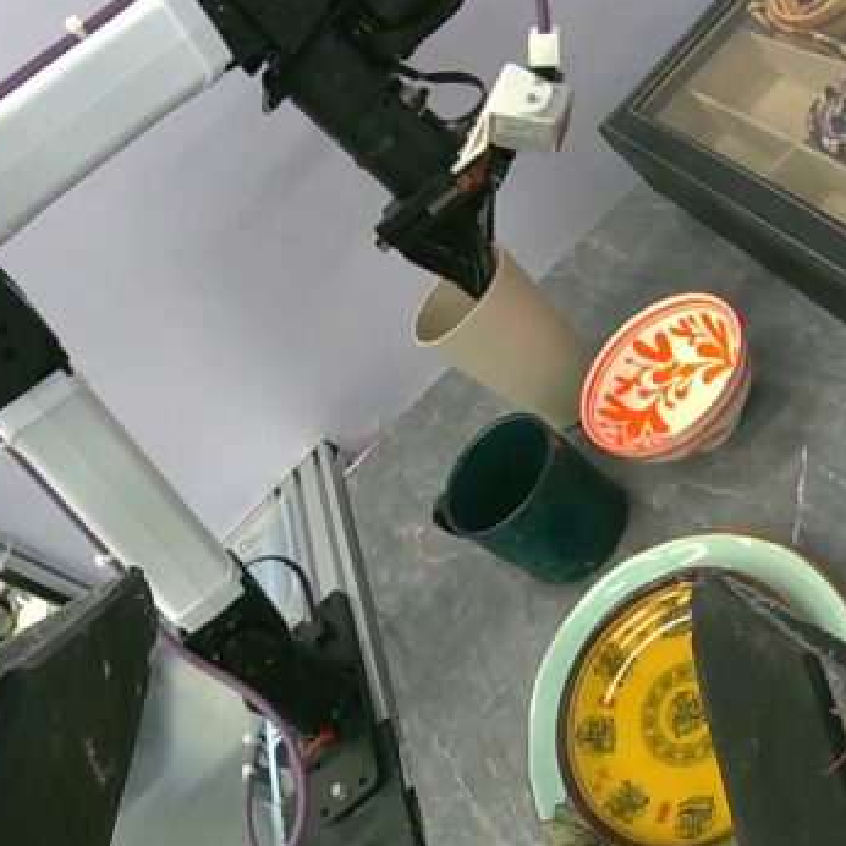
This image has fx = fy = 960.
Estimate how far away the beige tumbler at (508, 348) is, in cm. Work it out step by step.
Actual size ≈ 7.5 cm
Opposite edges: (484, 386), (544, 293)
Size in pixels = √((544 - 484)² + (386 - 293)²) = 111 px
Distance from the camera = focal length × actual size / size in pixels = 960 × 7.5 / 111 = 64.9 cm
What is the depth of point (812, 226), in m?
0.522
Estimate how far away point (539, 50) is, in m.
0.556
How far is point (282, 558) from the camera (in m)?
0.888
